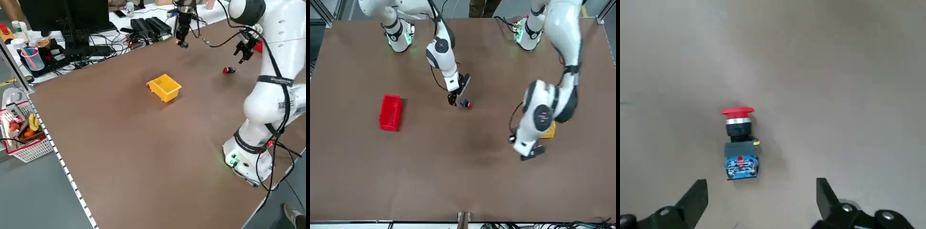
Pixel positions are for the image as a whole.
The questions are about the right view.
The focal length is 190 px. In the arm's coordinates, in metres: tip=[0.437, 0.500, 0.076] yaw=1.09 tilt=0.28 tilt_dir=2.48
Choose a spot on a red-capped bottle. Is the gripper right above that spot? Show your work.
Red-capped bottle: pixel (739, 143)
Where the gripper would land: (764, 169)
Error right in the image ≈ -0.026 m
Error up in the image ≈ 0.030 m
Image right, in the arm's axes = (cos(yaw), sin(yaw)) = (cos(1.09), sin(1.09)) = (0.462, 0.887)
Image up, in the arm's axes = (-sin(yaw), cos(yaw)) = (-0.887, 0.462)
Move = error right × image right + error up × image up = -0.026 × (0.462, 0.887) + 0.030 × (-0.887, 0.462) = (-0.039, -0.009) m
Target = tip + move = (0.437, 0.500) + (-0.039, -0.009) = (0.398, 0.491) m
Length of the move = √((-0.039)² + (-0.009)²) = 0.040 m
Lined up (within 0.02 m)? 0.040 ≥ 0.02, so no
